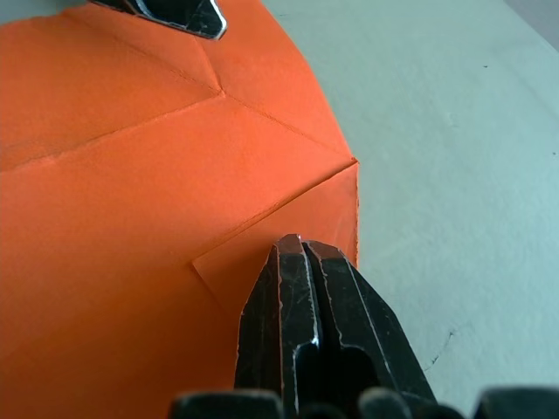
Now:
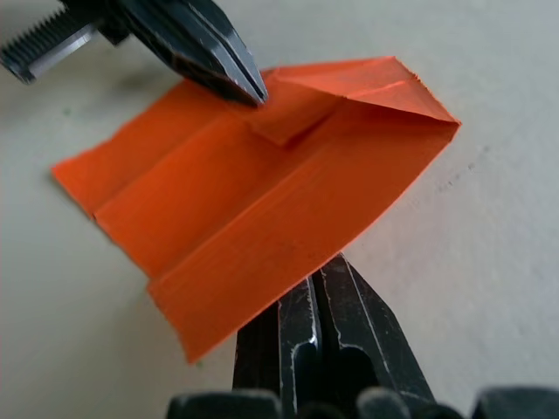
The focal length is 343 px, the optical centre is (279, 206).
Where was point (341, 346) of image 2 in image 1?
on the gripper
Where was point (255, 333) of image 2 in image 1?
on the gripper
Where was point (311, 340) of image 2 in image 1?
on the gripper
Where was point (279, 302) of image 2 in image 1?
on the gripper
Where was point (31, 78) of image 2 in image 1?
out of view
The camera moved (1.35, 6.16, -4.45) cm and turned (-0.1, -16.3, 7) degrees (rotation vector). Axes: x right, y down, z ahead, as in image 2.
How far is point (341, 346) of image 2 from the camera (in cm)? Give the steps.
Match in image 1: it moves with the camera, so can't triangulate
Depth by eye ≈ 5.8 cm
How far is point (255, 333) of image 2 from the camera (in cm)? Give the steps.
Match in image 1: it moves with the camera, so can't triangulate
Depth by eye ≈ 6.3 cm
